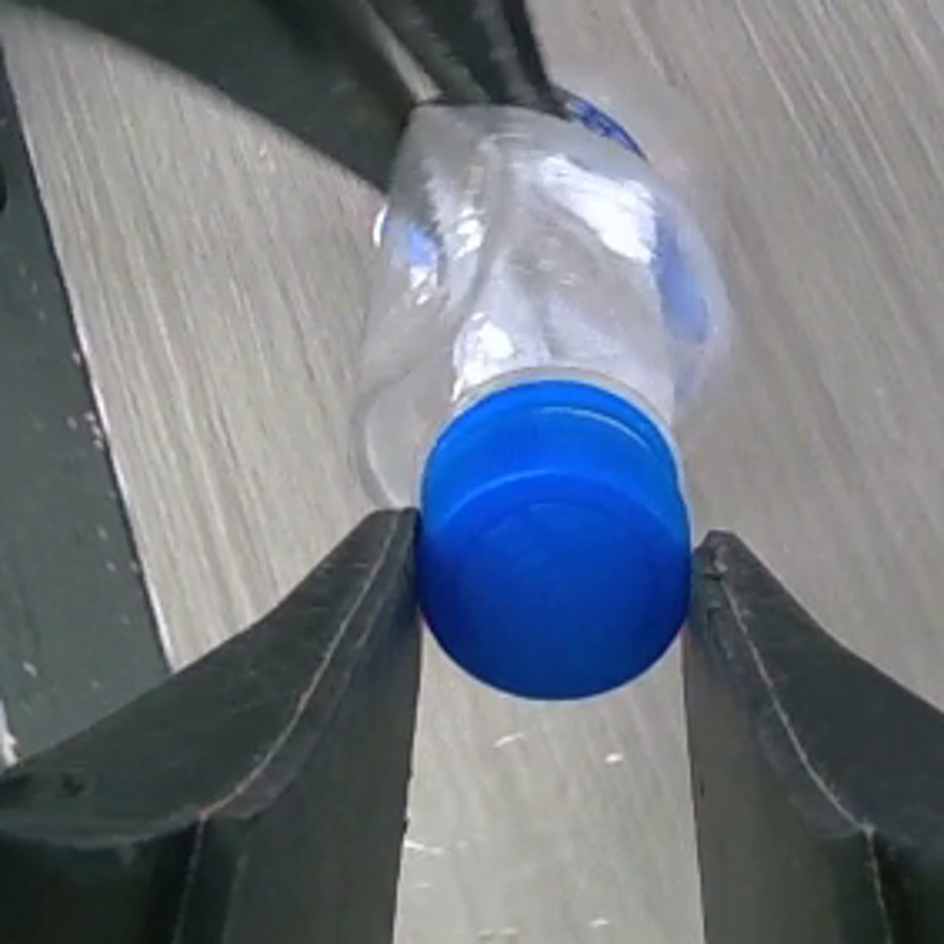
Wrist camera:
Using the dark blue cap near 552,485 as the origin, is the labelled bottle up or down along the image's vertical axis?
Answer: up
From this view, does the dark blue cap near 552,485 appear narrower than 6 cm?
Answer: yes
